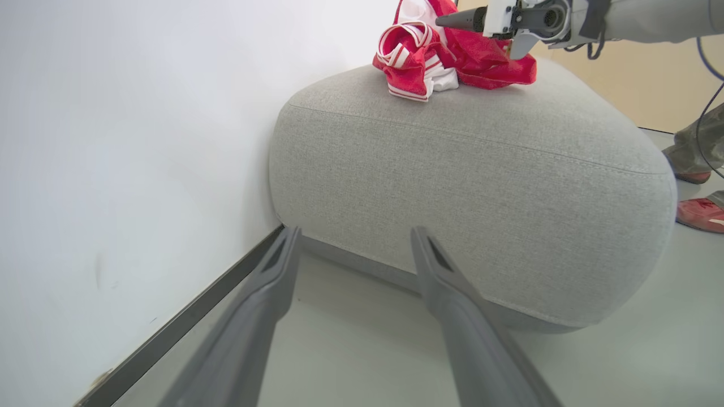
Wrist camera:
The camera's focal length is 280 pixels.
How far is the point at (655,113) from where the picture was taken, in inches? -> 53.8 inches.
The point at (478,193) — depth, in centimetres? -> 32.8 centimetres.
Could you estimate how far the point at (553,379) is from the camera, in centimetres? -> 41.1 centimetres.
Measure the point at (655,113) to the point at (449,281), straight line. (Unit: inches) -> 80.5 inches.
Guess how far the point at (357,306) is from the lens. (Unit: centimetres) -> 51.7 centimetres.
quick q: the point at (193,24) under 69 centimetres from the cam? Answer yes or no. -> Yes.
